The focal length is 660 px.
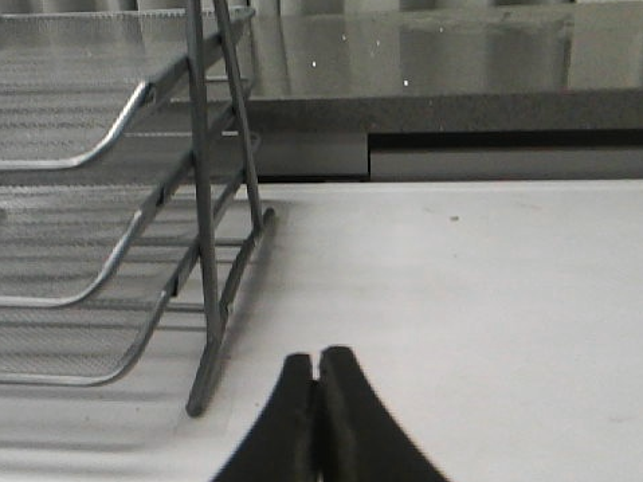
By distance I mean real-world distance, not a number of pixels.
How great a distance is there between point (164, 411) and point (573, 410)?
242 millimetres

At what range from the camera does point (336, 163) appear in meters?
0.703

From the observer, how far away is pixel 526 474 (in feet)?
1.147

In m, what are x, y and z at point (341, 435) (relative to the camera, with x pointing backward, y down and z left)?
(-0.085, 0.025, -0.003)

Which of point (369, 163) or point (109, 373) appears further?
point (369, 163)

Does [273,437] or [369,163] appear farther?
[369,163]

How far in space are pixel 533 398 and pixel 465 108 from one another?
0.337 meters

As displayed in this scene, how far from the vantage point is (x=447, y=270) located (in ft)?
1.778

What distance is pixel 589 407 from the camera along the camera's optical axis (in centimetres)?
39.3

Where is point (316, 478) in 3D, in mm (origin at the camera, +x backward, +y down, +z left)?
(-85, 30, 1)

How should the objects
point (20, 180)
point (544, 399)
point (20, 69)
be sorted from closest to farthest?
point (20, 180)
point (544, 399)
point (20, 69)

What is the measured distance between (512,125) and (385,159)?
0.131m

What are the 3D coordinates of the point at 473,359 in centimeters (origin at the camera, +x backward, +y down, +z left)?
(-43.8, 7.7, -9.9)

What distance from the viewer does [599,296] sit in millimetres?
500

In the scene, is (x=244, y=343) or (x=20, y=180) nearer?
(x=20, y=180)

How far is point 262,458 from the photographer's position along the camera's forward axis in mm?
80

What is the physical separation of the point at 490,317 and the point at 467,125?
24.9 centimetres

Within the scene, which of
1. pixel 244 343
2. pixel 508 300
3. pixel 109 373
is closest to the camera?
pixel 109 373

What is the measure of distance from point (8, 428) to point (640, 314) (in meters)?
0.423

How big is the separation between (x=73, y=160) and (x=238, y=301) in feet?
0.712

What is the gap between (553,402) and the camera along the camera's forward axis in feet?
1.305

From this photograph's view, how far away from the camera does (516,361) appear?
433 mm

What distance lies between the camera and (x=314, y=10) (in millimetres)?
1292
